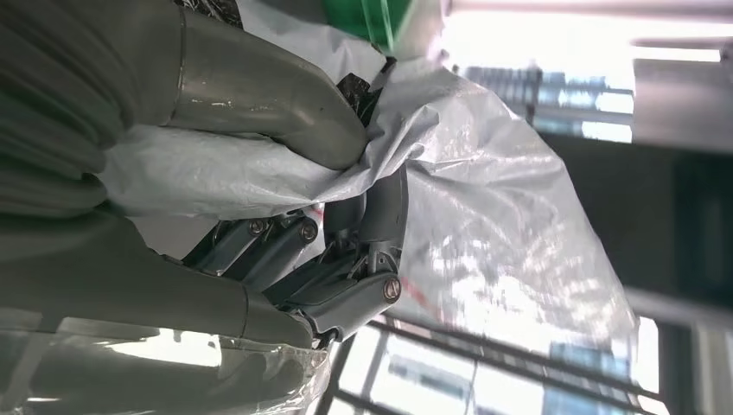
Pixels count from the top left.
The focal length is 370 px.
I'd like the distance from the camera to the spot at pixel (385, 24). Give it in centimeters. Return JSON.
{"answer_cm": 48.6}

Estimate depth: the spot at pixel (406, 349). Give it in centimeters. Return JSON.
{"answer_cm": 286.7}

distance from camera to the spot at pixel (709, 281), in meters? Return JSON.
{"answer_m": 0.261}

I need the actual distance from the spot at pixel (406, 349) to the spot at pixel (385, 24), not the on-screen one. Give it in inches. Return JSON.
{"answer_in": 107.6}

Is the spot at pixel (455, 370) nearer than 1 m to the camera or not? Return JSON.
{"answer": false}

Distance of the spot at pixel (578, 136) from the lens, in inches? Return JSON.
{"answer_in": 13.2}

